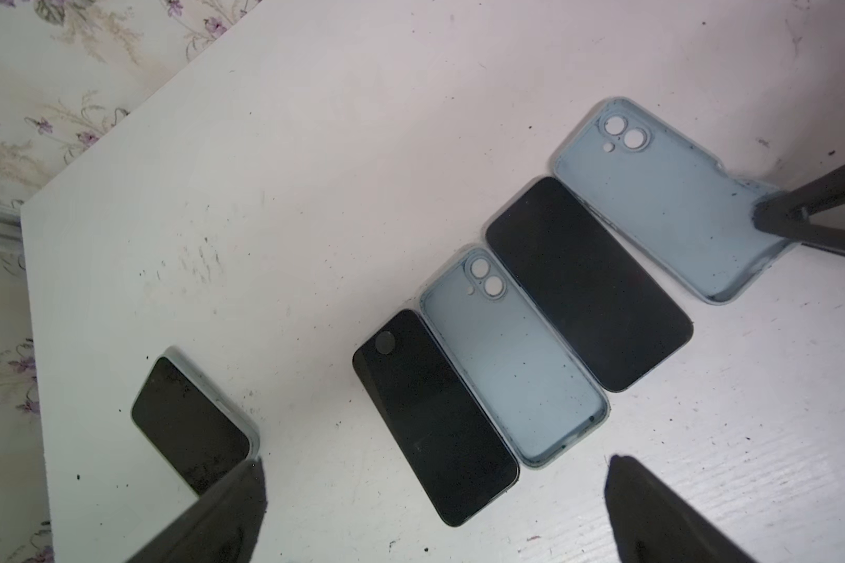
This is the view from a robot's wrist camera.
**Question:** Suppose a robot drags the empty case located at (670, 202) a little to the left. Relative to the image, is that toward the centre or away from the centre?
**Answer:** Toward the centre

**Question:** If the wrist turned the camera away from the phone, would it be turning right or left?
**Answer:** Left

